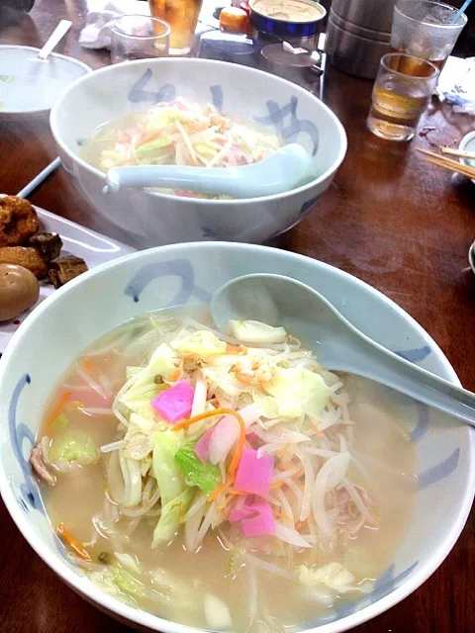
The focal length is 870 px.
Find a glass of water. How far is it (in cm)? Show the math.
Position in the image: (401, 95)
Edge pixels: (385, 137), (415, 57)
Size in pixels = sqrt((415 - 385)^2 + (137 - 57)^2) = 85 px
True size: about 7.9 cm
Depth = focal length * true size / size in pixels = 870 * 7.9 / 85 = 80.9 cm
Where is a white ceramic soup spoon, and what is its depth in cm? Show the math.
Position in the image: (224, 178)
Edge pixels: (107, 182), (313, 170)
Size in pixels = sqrt((313 - 107)^2 + (182 - 170)^2) = 206 px
True size: about 14.3 cm
Depth = focal length * true size / size in pixels = 870 * 14.3 / 206 = 60.4 cm
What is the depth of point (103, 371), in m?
0.531
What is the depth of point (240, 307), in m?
0.546
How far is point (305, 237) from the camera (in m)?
0.669
